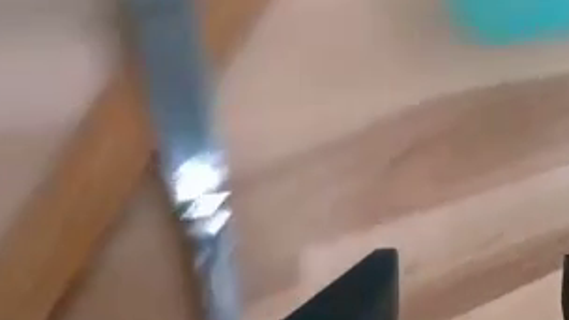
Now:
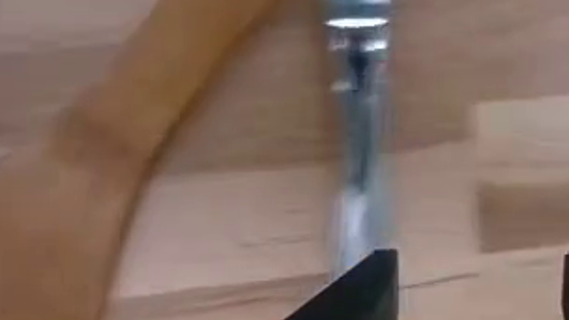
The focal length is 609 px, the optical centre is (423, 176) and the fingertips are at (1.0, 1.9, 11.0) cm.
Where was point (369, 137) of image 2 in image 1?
[227, 291]
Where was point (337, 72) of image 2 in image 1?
[193, 244]
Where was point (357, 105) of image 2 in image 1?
[215, 265]
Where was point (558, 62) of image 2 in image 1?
[354, 208]
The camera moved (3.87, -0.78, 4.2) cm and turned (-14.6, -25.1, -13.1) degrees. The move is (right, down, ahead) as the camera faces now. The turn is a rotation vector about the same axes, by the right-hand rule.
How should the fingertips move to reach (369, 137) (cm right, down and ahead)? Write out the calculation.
Match in image 1: (227, 291)
Lens distortion: small
Without the rotation = (227, 291) rotated by (14.6, 25.1, 13.1) degrees = (498, 117)
Parallax in x = 498 - 369 = 129 px
Pixels from centre = 498 - 423 = 75 px
Depth = (focal length × move right - pixels from centre × move ahead) / parallax = (609 × 3.87 - 75 × 4.2) / 129 = (2356.83 - 315) / 129 = 2041.83 / 129 = 15.8 cm
Right of the camera = (x - centre x) × depth / focal length = (369 - 423) × 15.8 / 609 = -1.4 cm
Down from the camera = (y - centre y) × depth / focal length = (137 - 176) × 15.8 / 609 = -1.0 cm
Offset = (right, down, depth) - fingertips = (-1.4, -1.0, 15.8) - (1.0, 1.9, 11.0) = (-2.4, -2.9, 4.8) cm
Between the fingers? no
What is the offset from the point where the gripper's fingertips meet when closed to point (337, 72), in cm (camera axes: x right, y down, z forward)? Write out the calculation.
Match in image 1: (193, 244)
Lens distortion: small
Without the rotation = (193, 244) rotated by (14.6, 25.1, 13.1) degrees = (477, 66)
Parallax in x = 477 - 337 = 140 px
Pixels from centre = 477 - 423 = 54 px
Depth = (focal length × move right - pixels from centre × move ahead) / parallax = (609 × 3.87 - 54 × 4.2) / 140 = (2356.83 - 226.8) / 140 = 2130.03 / 140 = 15.2 cm
Right of the camera = (x - centre x) × depth / focal length = (337 - 423) × 15.2 / 609 = -2.1 cm
Down from the camera = (y - centre y) × depth / focal length = (72 - 176) × 15.2 / 609 = -2.6 cm
Offset = (right, down, depth) - fingertips = (-2.1, -2.6, 15.2) - (1.0, 1.9, 11.0) = (-3.1, -4.5, 4.2) cm
Between the fingers? no
